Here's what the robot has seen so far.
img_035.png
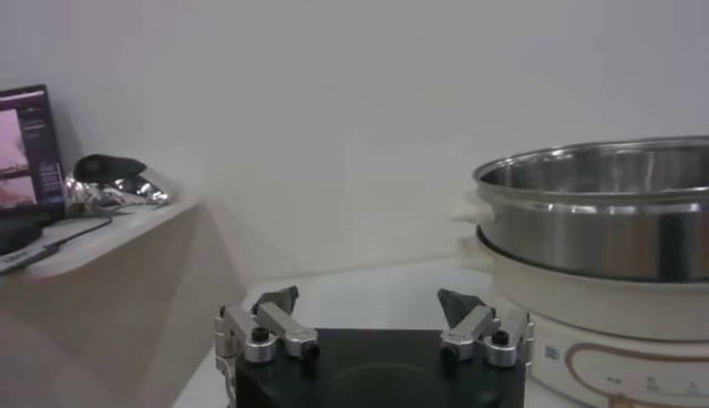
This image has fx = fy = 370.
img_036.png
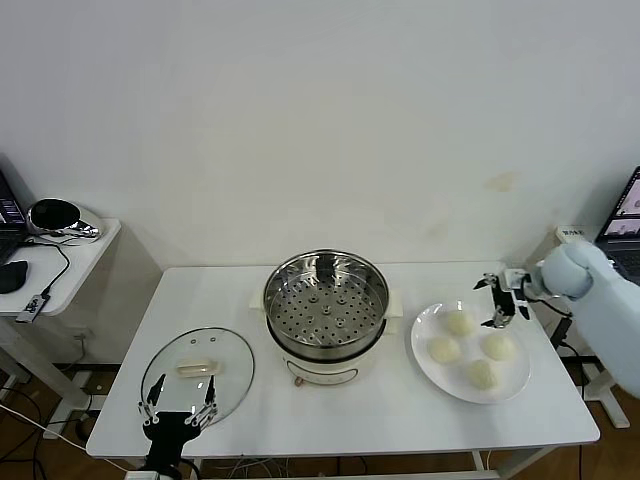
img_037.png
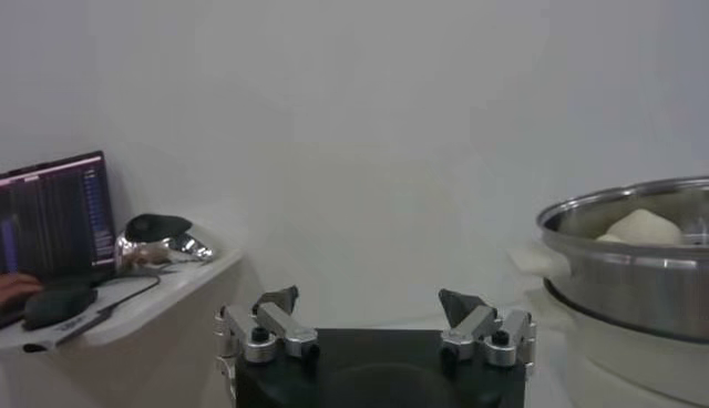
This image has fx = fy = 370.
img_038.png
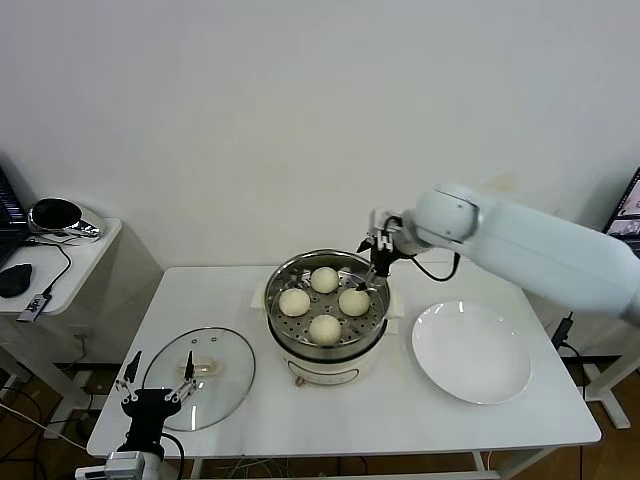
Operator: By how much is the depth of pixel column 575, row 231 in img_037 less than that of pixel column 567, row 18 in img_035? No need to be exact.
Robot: 16 centimetres
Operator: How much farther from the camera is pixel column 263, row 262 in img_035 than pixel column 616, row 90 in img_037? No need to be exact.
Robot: 15 centimetres
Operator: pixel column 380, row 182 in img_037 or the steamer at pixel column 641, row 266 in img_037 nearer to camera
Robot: the steamer at pixel column 641, row 266 in img_037
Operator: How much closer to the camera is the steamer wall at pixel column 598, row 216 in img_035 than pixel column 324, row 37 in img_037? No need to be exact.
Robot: 36 centimetres
